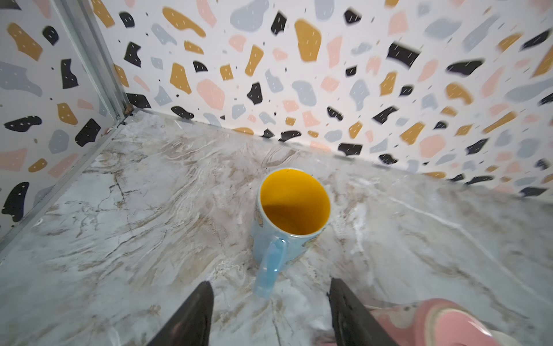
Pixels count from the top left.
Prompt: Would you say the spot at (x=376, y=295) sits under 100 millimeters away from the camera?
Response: Nope.

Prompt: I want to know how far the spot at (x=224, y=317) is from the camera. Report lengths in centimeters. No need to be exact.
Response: Somewhere near 24 centimeters.

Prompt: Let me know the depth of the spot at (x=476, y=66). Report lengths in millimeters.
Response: 326 millimeters, roughly.

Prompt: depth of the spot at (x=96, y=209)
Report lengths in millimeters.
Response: Depth: 282 millimeters.

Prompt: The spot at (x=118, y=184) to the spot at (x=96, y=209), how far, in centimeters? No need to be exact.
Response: Somewhere around 5 centimeters.

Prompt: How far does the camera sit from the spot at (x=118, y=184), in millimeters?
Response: It's roughly 311 millimeters from the lens.

